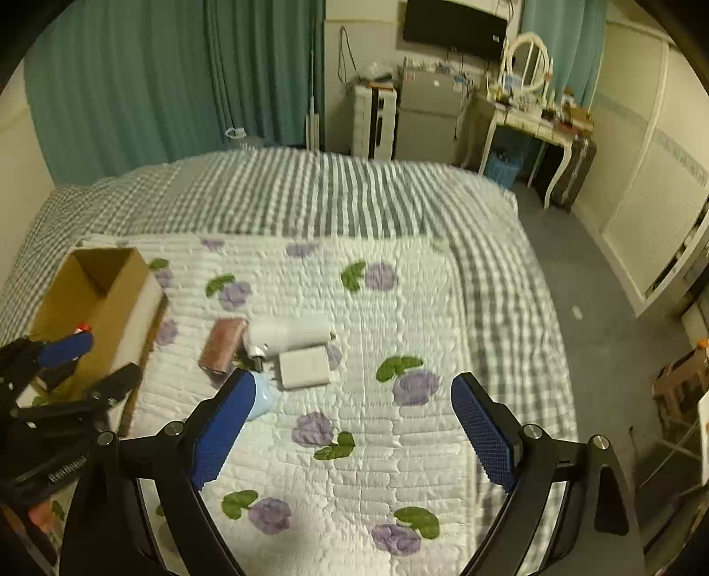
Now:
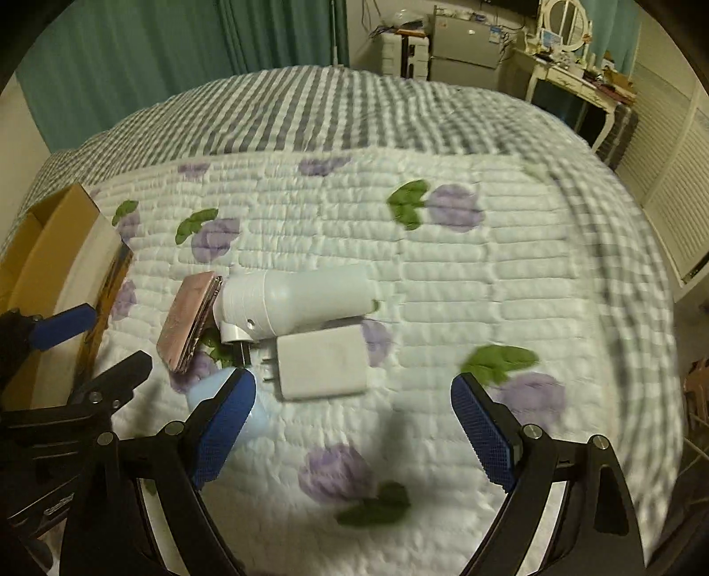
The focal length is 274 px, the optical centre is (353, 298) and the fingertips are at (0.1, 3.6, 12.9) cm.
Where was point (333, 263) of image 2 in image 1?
[309, 312]
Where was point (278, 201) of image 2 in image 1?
[274, 273]
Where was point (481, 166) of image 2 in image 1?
[403, 246]
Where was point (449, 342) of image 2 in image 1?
[373, 355]
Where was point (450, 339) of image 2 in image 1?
[374, 353]
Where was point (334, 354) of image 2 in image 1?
[310, 363]
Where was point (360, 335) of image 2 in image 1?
[325, 353]
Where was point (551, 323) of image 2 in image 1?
[435, 342]
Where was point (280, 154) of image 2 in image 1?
[273, 239]
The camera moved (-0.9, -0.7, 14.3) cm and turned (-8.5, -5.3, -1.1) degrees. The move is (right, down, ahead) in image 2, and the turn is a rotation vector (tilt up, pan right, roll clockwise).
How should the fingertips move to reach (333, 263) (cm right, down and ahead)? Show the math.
Match in image 1: (309, 312)
Lens distortion: small
With the camera's turn undone = (309, 312) rotated by (8.5, 5.3, 1.1) degrees = (335, 271)
Shift in y = 271 − 263 = 8 px, too small to triangulate
Depth ≈ 19.0 cm
Right of the camera = (x − centre x) × depth / focal length = (333 − 353) × 19.0 / 274 = -1.4 cm
Down from the camera = (y − centre y) × depth / focal length = (263 − 298) × 19.0 / 274 = -2.4 cm
Offset = (right, down, depth) − fingertips = (-1.4, -2.4, 19.0) − (0.1, 3.6, 12.9) = (-1.5, -6.0, 6.1) cm
Between the fingers? no
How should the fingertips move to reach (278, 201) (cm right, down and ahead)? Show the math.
Match in image 1: (274, 273)
Lens distortion: too large to triangulate
Depth ≈ 21.2 cm
Right of the camera ≈ -6.2 cm
Down from the camera ≈ -8.0 cm
Offset = (right, down, depth) − fingertips = (-6.2, -8.0, 21.2) − (0.1, 3.6, 12.9) = (-6.3, -11.6, 8.3) cm
Between the fingers? no
